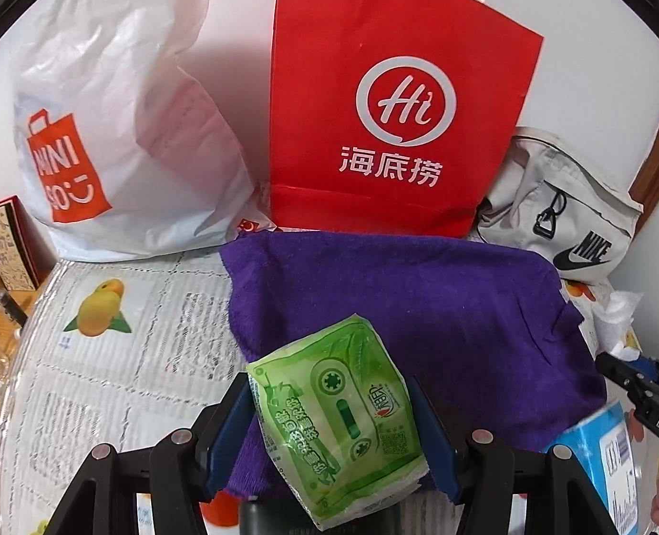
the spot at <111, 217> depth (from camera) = 186 millimeters
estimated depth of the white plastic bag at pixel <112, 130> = 135 millimeters
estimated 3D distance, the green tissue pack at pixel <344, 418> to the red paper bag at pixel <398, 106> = 231 millimeters
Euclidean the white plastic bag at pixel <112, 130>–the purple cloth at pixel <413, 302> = 278 millimeters
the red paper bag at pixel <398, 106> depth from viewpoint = 215 millimeters
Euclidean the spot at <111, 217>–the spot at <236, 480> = 210 millimeters
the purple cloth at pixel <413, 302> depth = 261 millimeters
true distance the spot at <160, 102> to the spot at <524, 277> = 391 millimeters
